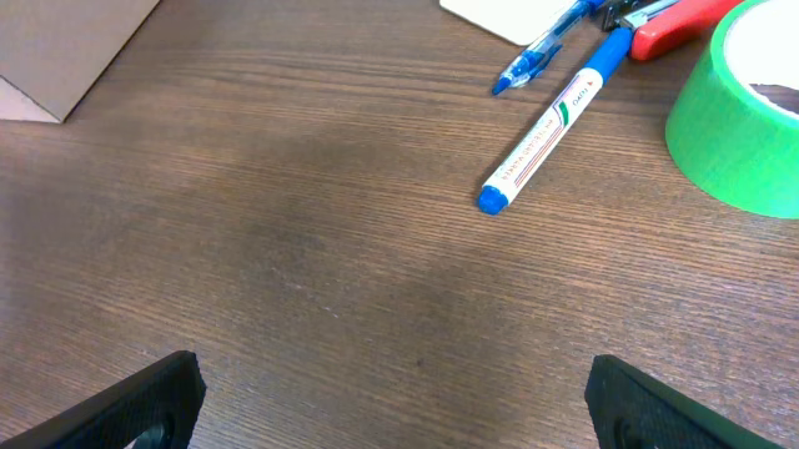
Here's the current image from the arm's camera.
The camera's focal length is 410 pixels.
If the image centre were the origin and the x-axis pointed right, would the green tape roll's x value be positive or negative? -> Positive.
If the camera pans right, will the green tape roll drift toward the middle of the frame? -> Yes.
